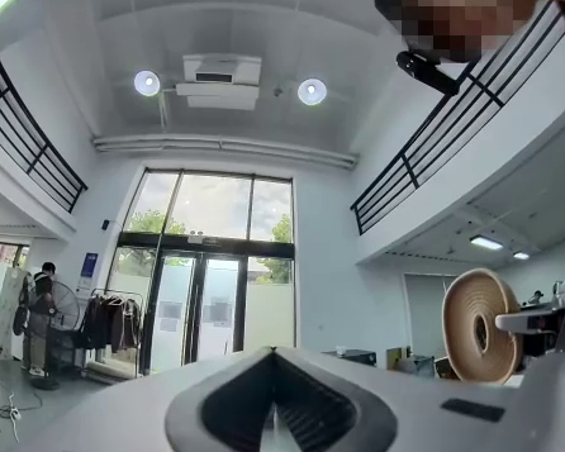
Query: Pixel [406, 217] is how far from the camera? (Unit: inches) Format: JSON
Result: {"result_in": 98.9}
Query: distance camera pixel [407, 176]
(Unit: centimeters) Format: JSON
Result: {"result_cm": 277.4}
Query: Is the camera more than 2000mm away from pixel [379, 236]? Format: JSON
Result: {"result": true}
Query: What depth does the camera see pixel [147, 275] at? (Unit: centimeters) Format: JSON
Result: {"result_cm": 289.7}
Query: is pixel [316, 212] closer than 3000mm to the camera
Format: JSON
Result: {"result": false}
